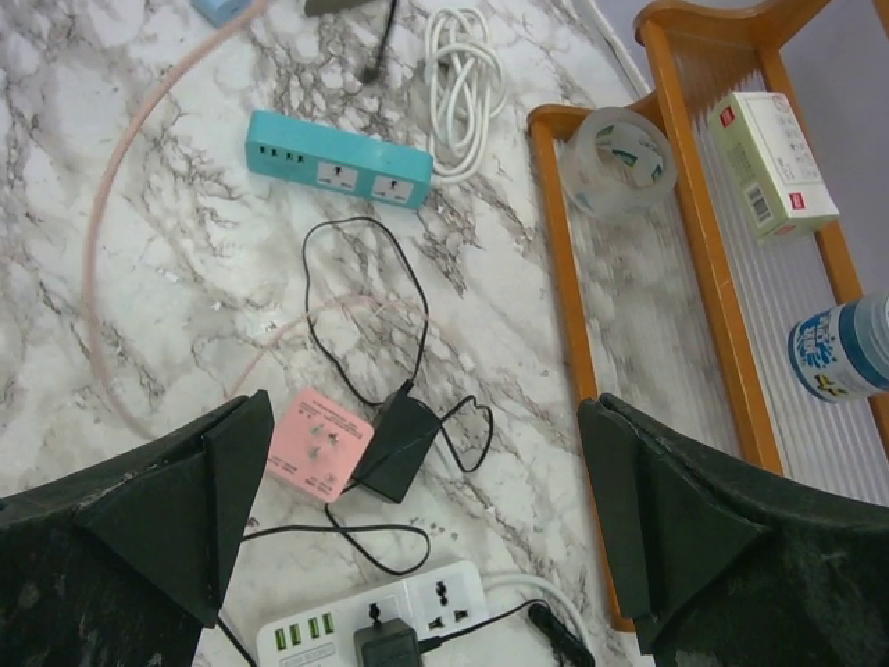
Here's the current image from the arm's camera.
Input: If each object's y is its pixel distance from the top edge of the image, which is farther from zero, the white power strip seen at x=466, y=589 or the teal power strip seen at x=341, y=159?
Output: the white power strip
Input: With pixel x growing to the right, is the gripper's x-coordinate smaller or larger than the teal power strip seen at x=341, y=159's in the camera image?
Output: larger
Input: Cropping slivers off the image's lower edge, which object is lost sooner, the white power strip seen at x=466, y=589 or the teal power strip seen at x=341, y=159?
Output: the white power strip
